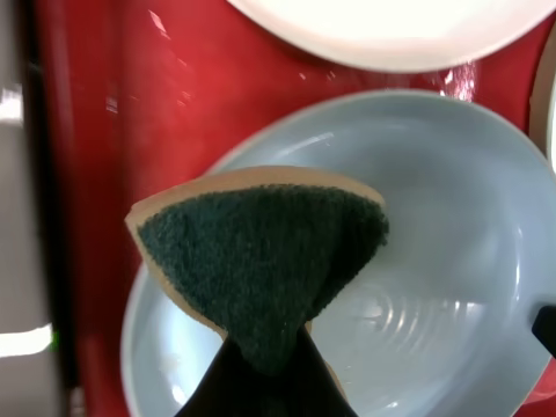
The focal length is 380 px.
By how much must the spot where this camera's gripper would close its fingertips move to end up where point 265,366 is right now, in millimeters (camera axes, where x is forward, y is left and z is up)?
(-18, 0, 1)

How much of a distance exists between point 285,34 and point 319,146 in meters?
0.039

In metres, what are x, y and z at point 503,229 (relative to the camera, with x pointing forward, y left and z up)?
(0.165, -0.098, -0.009)

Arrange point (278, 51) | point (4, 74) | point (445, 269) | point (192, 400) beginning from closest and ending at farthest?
point (192, 400) → point (4, 74) → point (278, 51) → point (445, 269)

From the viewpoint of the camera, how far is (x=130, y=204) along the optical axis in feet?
0.417

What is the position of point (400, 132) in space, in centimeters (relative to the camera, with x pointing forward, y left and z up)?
(14.0, -4.5, 2.8)

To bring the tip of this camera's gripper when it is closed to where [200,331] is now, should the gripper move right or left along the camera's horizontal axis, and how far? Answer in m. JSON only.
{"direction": "left", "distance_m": 0.027}

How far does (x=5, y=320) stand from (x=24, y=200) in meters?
0.044

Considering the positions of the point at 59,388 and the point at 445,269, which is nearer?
the point at 59,388

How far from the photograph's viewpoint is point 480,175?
0.501 ft

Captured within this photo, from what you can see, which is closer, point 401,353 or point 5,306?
point 5,306

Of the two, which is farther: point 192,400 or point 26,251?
point 26,251

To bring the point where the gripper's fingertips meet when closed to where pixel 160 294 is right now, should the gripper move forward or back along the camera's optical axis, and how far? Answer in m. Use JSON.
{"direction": "forward", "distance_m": 0.039}

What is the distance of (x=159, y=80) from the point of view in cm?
12.0

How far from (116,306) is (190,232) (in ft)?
0.258

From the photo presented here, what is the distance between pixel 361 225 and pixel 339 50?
70 millimetres

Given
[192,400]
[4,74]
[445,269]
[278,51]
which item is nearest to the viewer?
[192,400]

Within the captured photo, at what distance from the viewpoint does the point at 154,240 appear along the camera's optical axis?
0.078 metres

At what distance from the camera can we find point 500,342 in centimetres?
18.1

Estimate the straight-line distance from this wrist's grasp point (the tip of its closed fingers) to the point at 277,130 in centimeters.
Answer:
6.8

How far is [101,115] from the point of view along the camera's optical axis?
0.384 feet

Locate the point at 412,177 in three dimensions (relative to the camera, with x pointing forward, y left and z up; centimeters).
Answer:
(15.2, -5.4, 1.2)

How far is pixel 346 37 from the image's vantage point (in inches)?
5.02

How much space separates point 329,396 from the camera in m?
0.060

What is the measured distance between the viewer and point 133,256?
133 mm

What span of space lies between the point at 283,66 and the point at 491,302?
0.475ft
